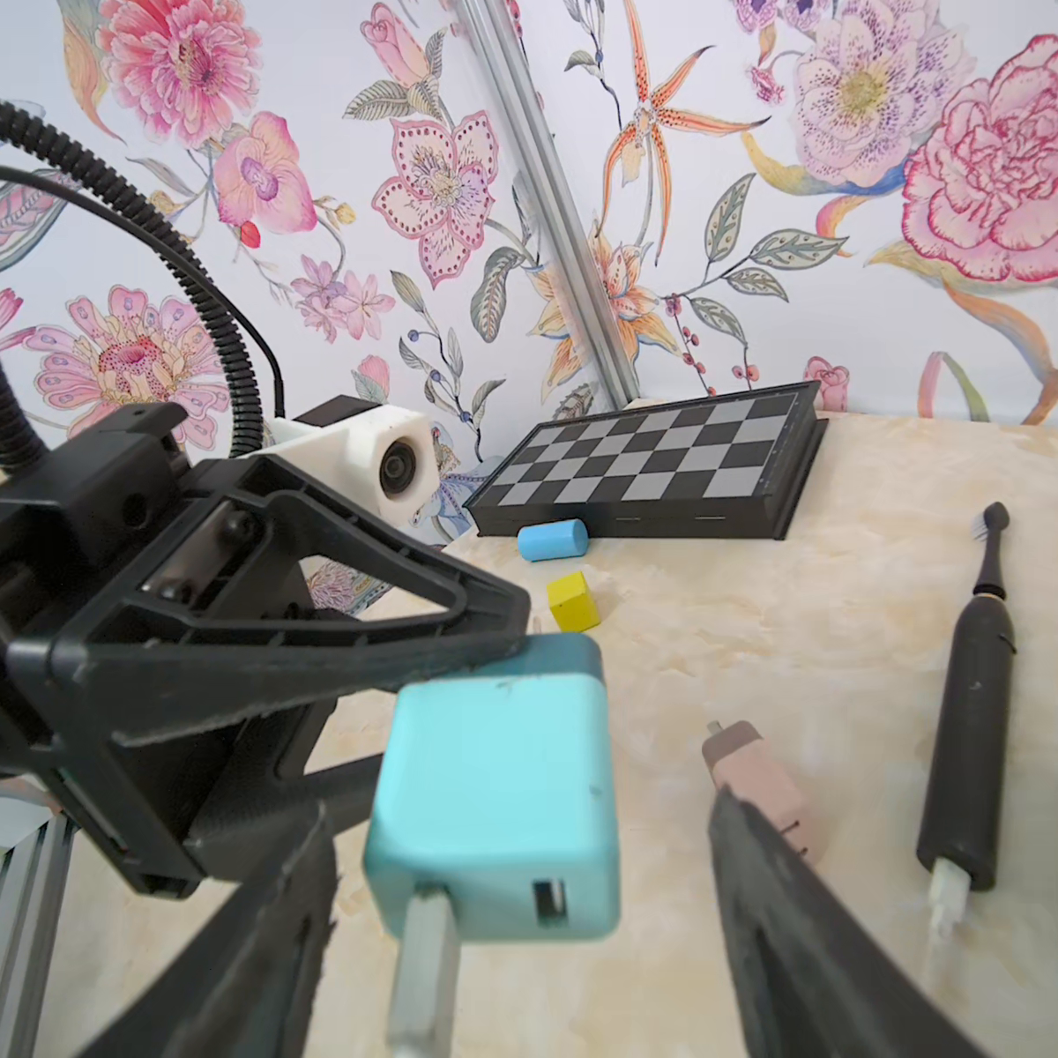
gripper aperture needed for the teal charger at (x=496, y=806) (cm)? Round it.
Roughly 4 cm.
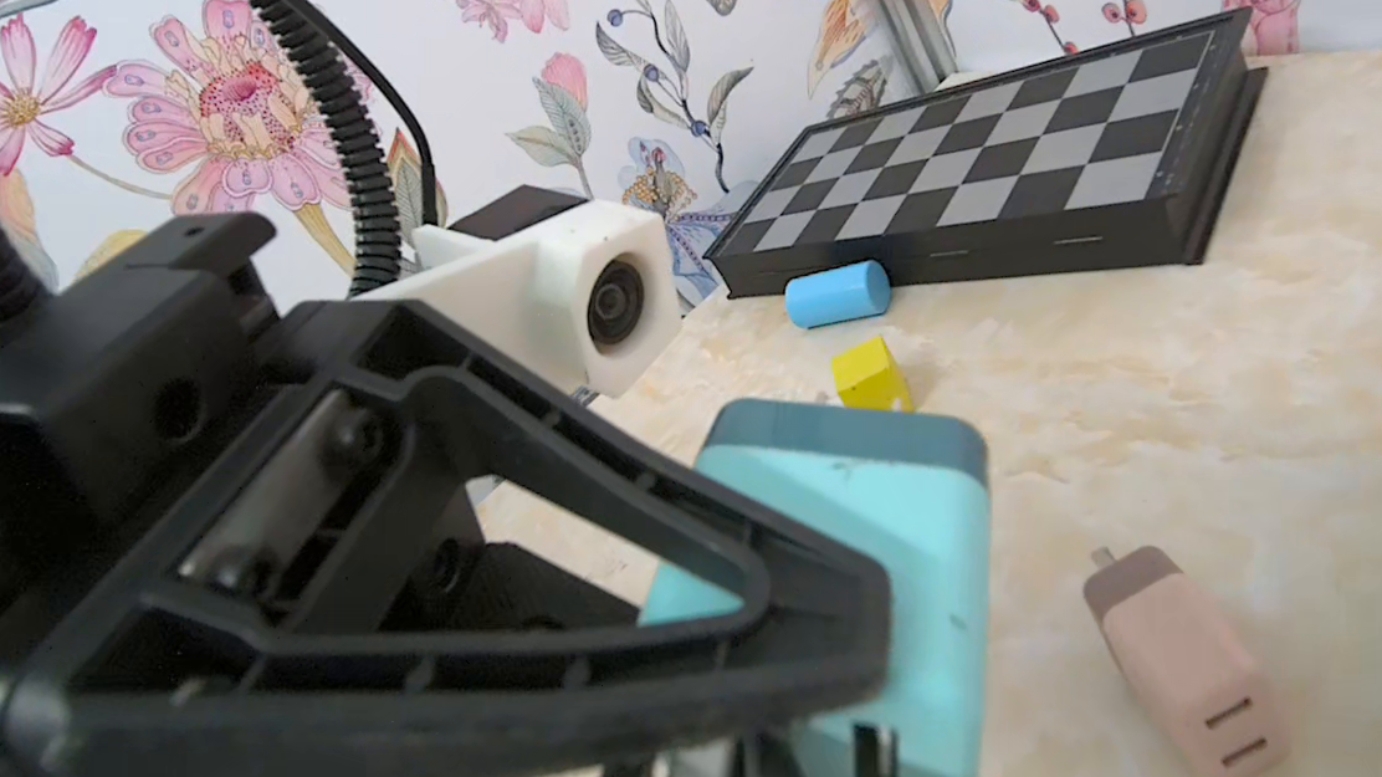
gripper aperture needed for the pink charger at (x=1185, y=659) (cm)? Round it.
Roughly 3 cm.
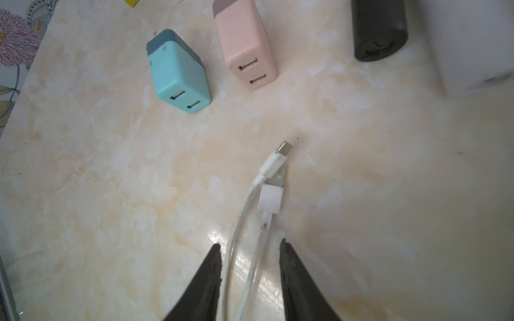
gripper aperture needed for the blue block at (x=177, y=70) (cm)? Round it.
Roughly 4 cm.
